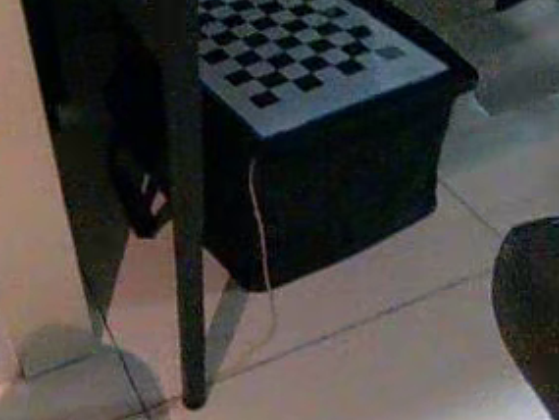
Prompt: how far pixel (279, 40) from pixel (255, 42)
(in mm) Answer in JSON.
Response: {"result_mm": 31}

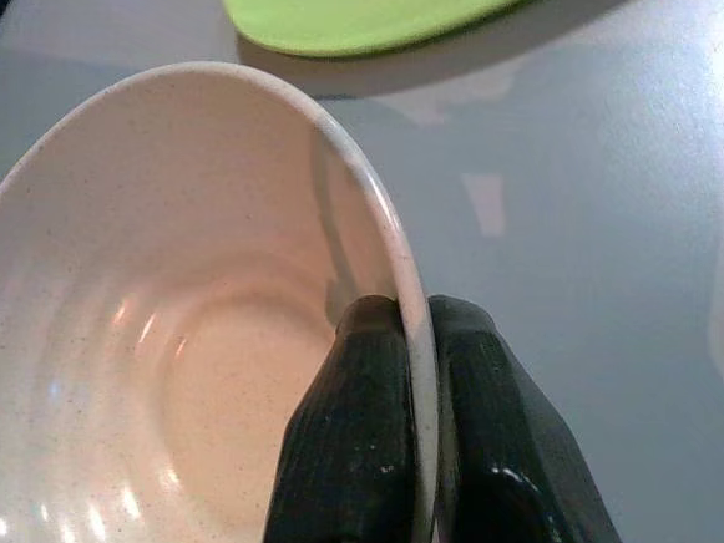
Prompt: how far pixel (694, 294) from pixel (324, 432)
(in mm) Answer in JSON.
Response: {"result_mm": 90}

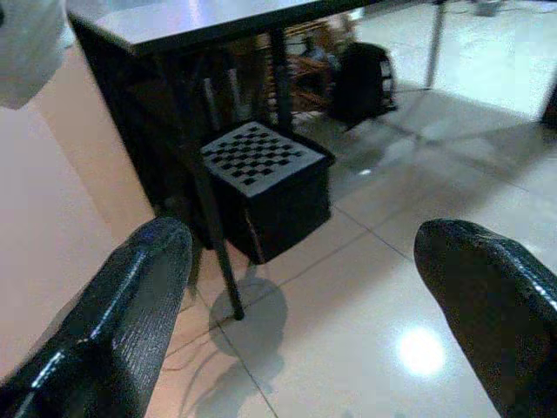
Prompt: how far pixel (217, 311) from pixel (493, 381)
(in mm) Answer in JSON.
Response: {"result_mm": 917}

